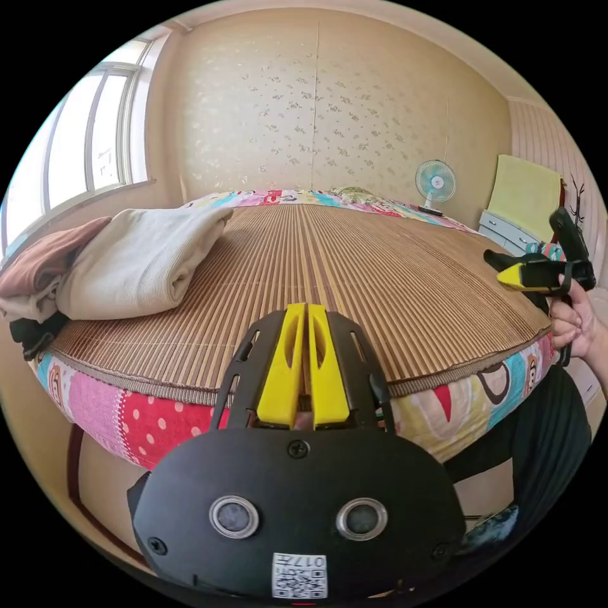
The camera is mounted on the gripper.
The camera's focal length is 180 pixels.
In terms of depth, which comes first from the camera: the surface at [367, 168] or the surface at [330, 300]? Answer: surface at [330, 300]
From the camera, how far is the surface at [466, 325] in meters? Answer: 0.202
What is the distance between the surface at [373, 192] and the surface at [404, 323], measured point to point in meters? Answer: 1.918
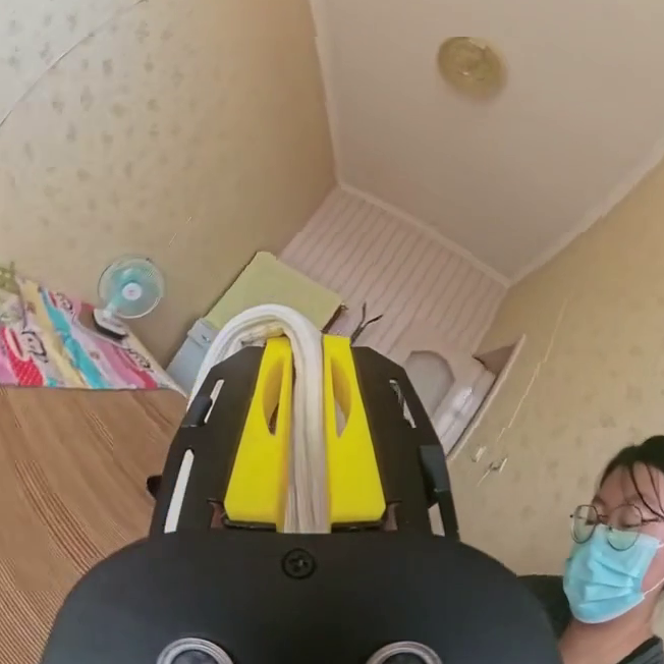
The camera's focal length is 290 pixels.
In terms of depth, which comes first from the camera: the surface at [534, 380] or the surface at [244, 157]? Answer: surface at [534, 380]
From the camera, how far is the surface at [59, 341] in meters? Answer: 0.939
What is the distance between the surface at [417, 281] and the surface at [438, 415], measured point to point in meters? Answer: 1.563
